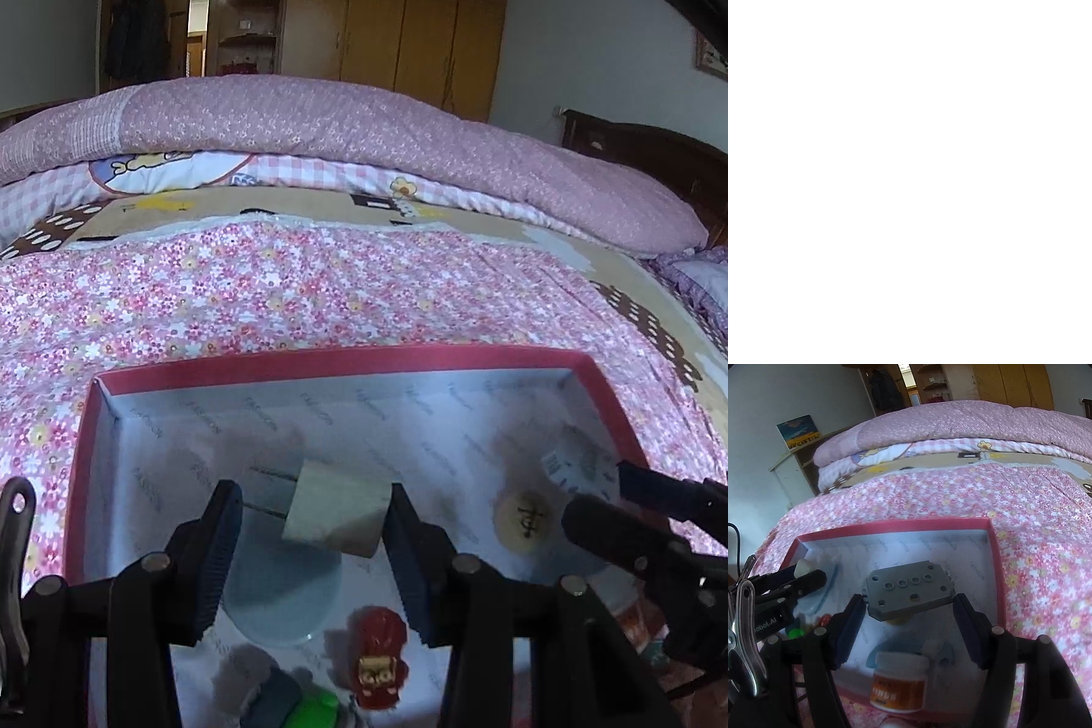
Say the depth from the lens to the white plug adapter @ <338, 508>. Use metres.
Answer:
About 0.101 meters.
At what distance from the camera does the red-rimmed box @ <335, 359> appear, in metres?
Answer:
About 0.171 meters.
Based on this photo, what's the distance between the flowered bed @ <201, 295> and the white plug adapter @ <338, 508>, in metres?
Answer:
About 0.216 meters.
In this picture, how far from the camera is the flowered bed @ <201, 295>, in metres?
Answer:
About 0.259 meters.
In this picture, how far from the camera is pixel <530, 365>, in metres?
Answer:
About 0.215 meters.
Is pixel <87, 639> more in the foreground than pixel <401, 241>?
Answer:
Yes.
